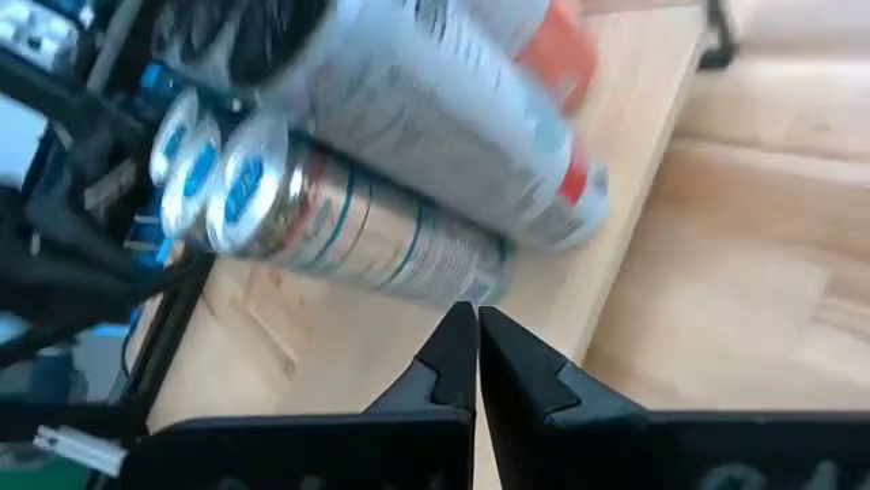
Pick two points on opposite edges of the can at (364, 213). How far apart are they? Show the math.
Actual span ≈ 13.3 cm
Endpoints: (223, 178), (507, 249)
Span in the image = √((507 − 223)² + (249 − 178)²) = 293 px
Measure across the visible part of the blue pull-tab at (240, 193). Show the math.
Actual span ≈ 2.5 cm
Endpoints: (227, 220), (259, 157)
Span in the image = √((259 − 227)² + (220 − 157)²) = 71 px
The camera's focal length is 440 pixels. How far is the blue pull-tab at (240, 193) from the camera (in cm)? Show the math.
Depth = focal length × actual span / span in the image = 440 × 2.5 / 71 = 15.5 cm
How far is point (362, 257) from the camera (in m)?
0.17
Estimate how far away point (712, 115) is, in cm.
23.2
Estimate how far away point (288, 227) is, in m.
0.15
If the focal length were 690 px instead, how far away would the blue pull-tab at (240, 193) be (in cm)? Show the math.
Depth = focal length × actual span / span in the image = 690 × 2.5 / 71 = 24.3 cm
